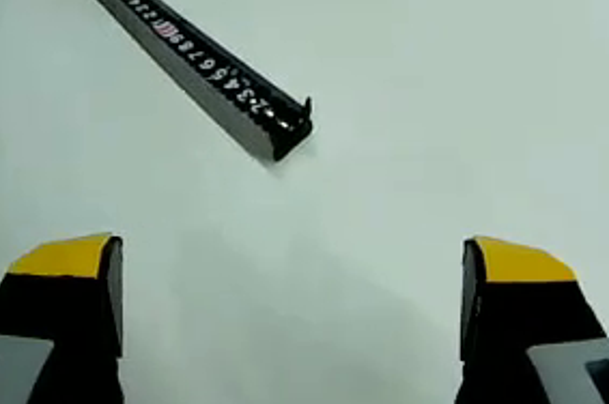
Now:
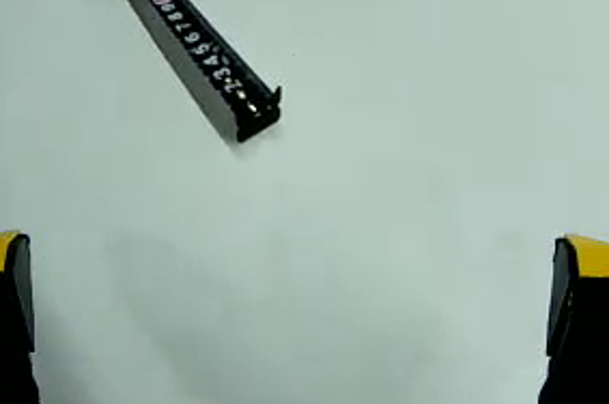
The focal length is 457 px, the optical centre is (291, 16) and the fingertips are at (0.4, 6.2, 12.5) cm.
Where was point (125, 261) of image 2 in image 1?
[170, 288]
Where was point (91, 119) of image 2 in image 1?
[116, 160]
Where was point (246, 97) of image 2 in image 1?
[275, 115]
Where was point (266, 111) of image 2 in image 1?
[299, 125]
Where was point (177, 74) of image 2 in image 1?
[197, 102]
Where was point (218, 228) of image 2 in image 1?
[267, 250]
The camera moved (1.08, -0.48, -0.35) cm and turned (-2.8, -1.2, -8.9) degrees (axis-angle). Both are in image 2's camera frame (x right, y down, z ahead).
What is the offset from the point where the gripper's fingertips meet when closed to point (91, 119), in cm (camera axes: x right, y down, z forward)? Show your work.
Same point in image 1: (116, 160)
Lens distortion: large, but it has little effect on this depth
Without the rotation = (116, 160) rotated by (2.8, 1.2, 8.9) degrees = (111, 108)
Parallax in x = 111 − 91 = 20 px
Pixels from centre = 111 − 291 = -180 px
Depth = (focal length × move right − pixels from centre × move ahead) / parallax = (457 × 1.08 − (-180) × (-0.35)) / 20 = (493.56 − 63) / 20 = 430.56 / 20 = 21.5 cm
Right of the camera ≈ -10.3 cm
Down from the camera ≈ 5.3 cm
Offset = (right, down, depth) − fingertips = (-10.3, 5.3, 21.5) − (0.4, 6.2, 12.5) = (-10.7, -0.9, 9.0) cm
Between the fingers? no
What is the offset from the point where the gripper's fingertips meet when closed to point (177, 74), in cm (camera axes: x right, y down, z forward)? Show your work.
Same point in image 1: (197, 102)
Lens distortion: small
Without the rotation = (197, 102) rotated by (2.8, 1.2, 8.9) degrees = (197, 64)
Parallax in x = 197 − 177 = 20 px
Pixels from centre = 197 − 291 = -94 px
Depth = (focal length × move right − pixels from centre × move ahead) / parallax = (457 × 1.08 − (-94) × (-0.35)) / 20 = (493.56 − 32.9) / 20 = 460.66 / 20 = 23.0 cm
Right of the camera ≈ -5.9 cm
Down from the camera ≈ 3.0 cm
Offset = (right, down, depth) − fingertips = (-5.9, 3.0, 23.0) − (0.4, 6.2, 12.5) = (-6.3, -3.2, 10.5) cm
Between the fingers? no
